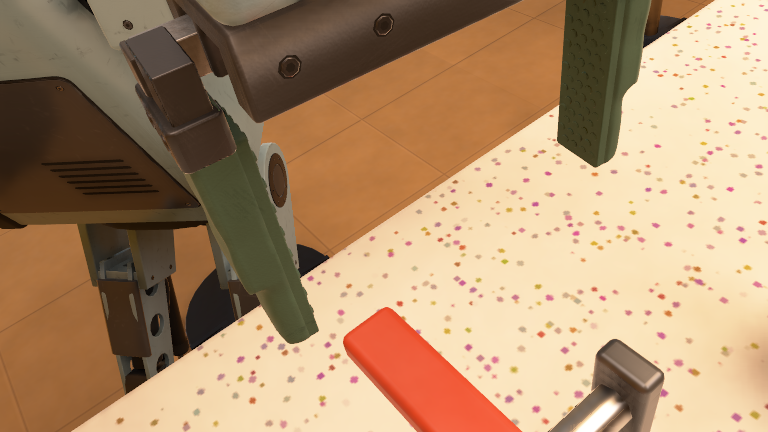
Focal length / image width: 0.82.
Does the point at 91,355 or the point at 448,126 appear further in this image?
the point at 448,126

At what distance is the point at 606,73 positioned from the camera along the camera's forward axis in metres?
0.195

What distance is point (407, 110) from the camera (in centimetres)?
230.4

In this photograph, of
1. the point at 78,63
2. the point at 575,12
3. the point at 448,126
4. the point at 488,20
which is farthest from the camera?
the point at 488,20

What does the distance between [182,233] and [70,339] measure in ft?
1.469

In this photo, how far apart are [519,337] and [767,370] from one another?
17.2cm

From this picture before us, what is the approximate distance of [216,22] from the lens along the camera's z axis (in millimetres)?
112

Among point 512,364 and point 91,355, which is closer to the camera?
point 512,364

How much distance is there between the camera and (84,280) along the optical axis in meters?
1.946

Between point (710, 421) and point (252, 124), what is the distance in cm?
54.4

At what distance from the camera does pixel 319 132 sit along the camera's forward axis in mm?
2296

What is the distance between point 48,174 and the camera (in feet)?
2.097

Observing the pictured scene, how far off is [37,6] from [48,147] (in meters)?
0.196

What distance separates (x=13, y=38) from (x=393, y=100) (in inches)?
77.35

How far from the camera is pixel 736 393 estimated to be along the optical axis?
0.437m

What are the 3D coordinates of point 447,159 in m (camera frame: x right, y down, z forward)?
(0.208, -0.185, 2.074)

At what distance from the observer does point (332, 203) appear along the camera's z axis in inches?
79.22

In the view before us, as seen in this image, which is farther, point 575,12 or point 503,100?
point 503,100

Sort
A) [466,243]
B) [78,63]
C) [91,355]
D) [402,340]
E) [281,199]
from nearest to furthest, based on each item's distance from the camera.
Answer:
[402,340] < [78,63] < [466,243] < [281,199] < [91,355]

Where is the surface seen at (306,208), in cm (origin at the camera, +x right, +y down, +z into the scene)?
(-24.6, -2.4, 201.5)

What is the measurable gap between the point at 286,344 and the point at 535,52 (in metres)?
2.152

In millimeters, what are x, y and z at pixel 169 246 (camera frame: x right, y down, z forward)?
(-328, 47, 969)

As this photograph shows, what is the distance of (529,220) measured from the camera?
583 mm
